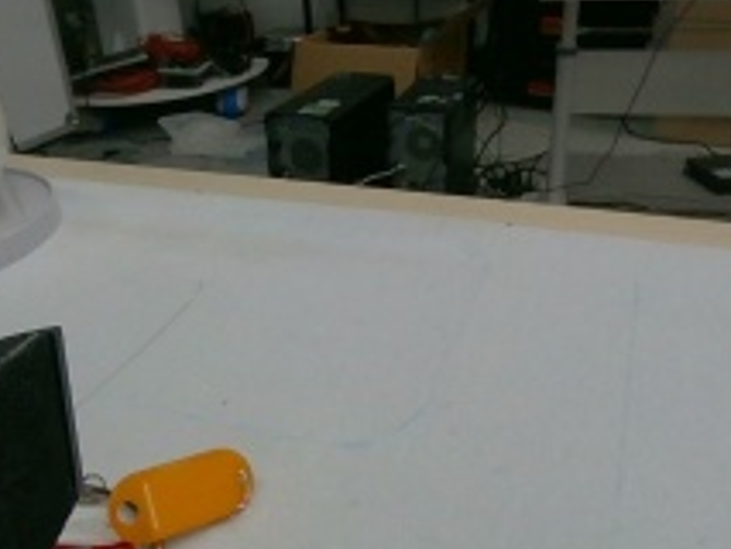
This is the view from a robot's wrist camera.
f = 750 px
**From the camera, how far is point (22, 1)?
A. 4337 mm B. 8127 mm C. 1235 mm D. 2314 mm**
D

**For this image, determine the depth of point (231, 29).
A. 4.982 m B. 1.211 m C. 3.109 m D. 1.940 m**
C

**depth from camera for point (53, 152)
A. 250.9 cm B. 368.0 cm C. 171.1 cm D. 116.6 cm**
A

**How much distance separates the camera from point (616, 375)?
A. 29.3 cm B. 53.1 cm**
A

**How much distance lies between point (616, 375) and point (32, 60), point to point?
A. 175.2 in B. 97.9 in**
B

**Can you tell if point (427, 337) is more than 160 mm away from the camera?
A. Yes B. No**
A

